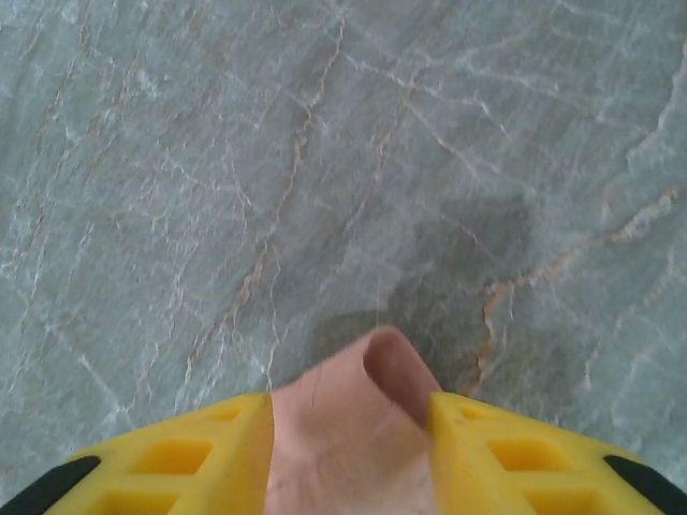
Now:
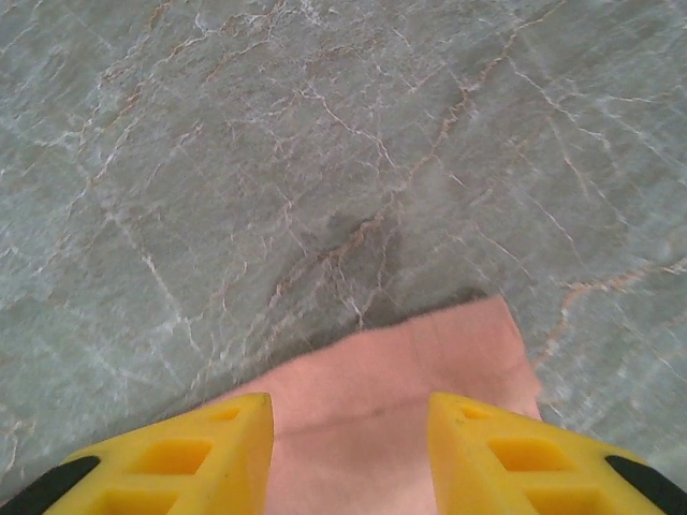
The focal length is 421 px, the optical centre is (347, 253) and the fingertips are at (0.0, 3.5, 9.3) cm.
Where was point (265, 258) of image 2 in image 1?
[171, 336]
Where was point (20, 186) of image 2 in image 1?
out of view
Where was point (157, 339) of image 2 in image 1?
[106, 430]
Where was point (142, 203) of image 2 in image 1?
[67, 309]
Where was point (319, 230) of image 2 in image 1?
[208, 295]
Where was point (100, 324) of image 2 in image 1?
[63, 425]
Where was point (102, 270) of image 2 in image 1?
[53, 376]
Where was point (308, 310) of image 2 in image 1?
[219, 378]
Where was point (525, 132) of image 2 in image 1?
[384, 127]
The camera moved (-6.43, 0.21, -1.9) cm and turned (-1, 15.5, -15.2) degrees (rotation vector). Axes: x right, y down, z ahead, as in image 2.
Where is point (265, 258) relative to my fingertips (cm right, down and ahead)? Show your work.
Match in image 1: (171, 336)
Lens distortion: small
Without the rotation = (171, 336) rotated by (1, -15.5, 15.2) degrees = (-1, 268)
Parallax in x = -1 - 265 = -266 px
Pixels from centre = -1 - 347 = -348 px
Depth = (focal length * move right - pixels from centre * move ahead) / parallax = (421 * (-6.43) - (-348) * (-1.9)) / (-266) = (-2707.03 - 661.2) / (-266) = -3368.23 / (-266) = 12.7 cm
Right of the camera = (x - centre x) * depth / focal length = (265 - 347) * 12.7 / 421 = -2.5 cm
Down from the camera = (y - centre y) * depth / focal length = (258 - 253) * 12.7 / 421 = 0.2 cm
From the fingertips = (right, down, depth) - fingertips = (-2.5, 0.2, 12.7) - (0.0, 3.5, 9.3) = (-2.5, -3.3, 3.4) cm
Between the fingers? no
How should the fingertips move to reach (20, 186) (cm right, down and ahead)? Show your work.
Match in image 1: out of view, so can't triangulate
Depth by eye ~ 12.6 cm
Right of the camera = (x - centre x) * depth / focal length = (20 - 347) * 12.6 / 421 = -9.8 cm
Down from the camera = (y - centre y) * depth / focal length = (186 - 253) * 12.6 / 421 = -2.0 cm
From the fingertips = (right, down, depth) - fingertips = (-9.8, -2.0, 12.6) - (0.0, 3.5, 9.3) = (-9.8, -5.5, 3.3) cm
Between the fingers? no
